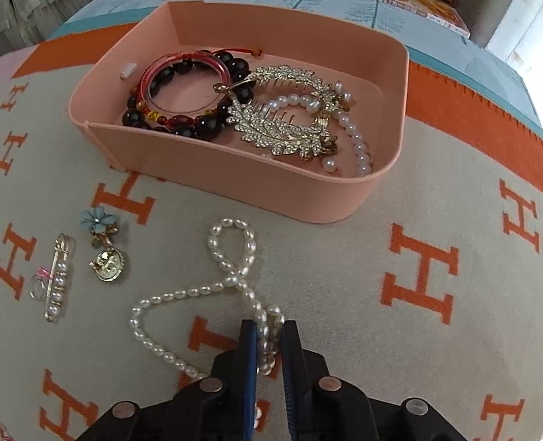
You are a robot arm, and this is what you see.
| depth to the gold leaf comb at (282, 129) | 18.2 centimetres |
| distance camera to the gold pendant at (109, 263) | 15.4 centimetres |
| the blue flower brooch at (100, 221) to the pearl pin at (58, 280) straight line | 5.2 centimetres |
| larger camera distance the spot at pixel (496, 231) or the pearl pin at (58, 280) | the spot at pixel (496, 231) |
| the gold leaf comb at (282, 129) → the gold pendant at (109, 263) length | 14.0 centimetres |
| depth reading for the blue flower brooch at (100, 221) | 16.0 centimetres |
